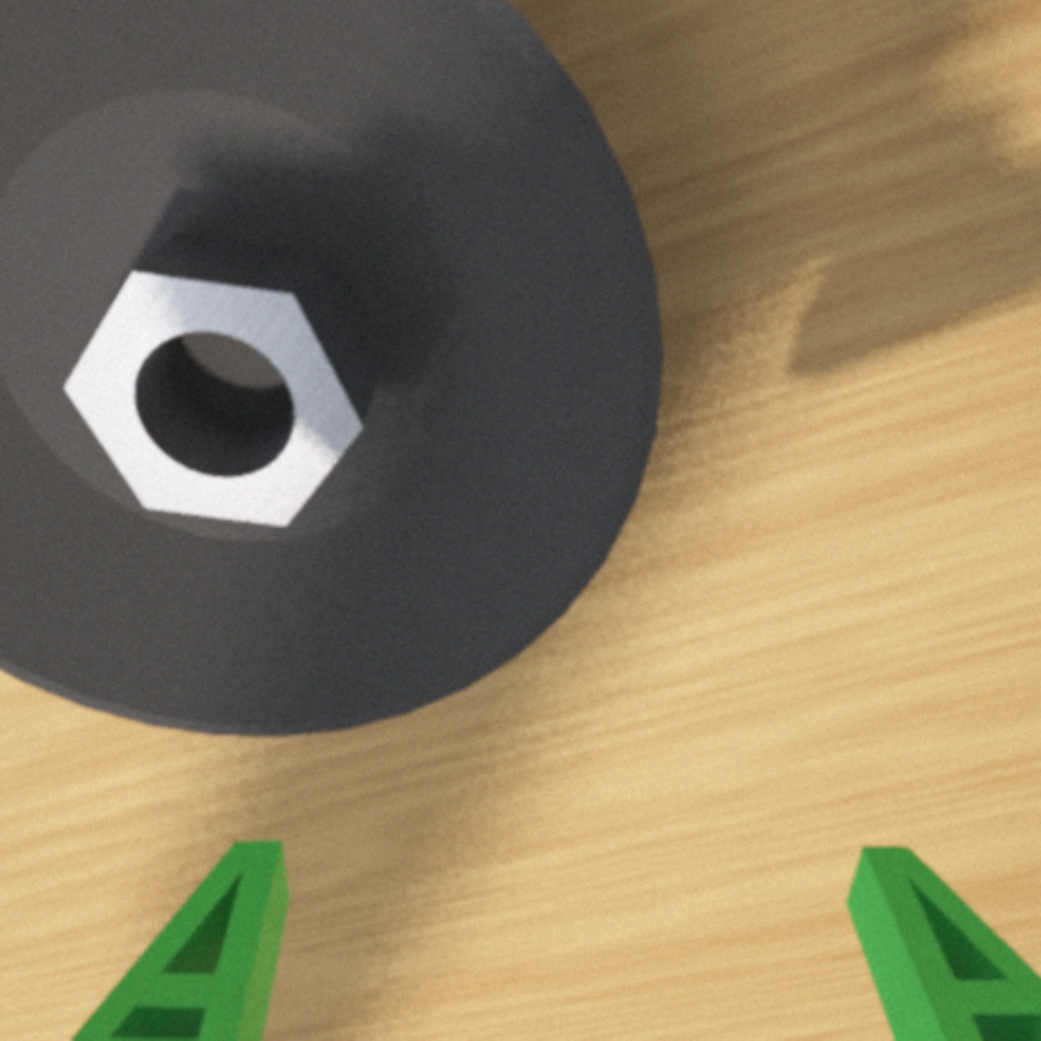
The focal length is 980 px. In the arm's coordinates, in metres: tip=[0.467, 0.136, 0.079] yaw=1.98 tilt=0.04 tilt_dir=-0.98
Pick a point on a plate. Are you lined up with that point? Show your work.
Plate: at (115, 137)
Where the gripper would land: (555, 543)
Error right in the image ≈ -0.068 m
Error up in the image ≈ 0.060 m
Image right, in the arm's axes = (cos(yaw), sin(yaw)) = (cos(1.98), sin(1.98)) = (-0.398, 0.917)
Image up, in the arm's axes = (-sin(yaw), cos(yaw)) = (-0.917, -0.398)
Move = error right · image right + error up · image up = -0.068 · (-0.398, 0.917) + 0.060 · (-0.917, -0.398) = (-0.028, -0.086) m
Goal = tip + move = (0.467, 0.136) + (-0.028, -0.086) = (0.439, 0.050) m
Length of the move = √((-0.028)² + (-0.086)²) = 0.090 m
Lined up (within 0.02 m)? 0.090 ≥ 0.02, so no
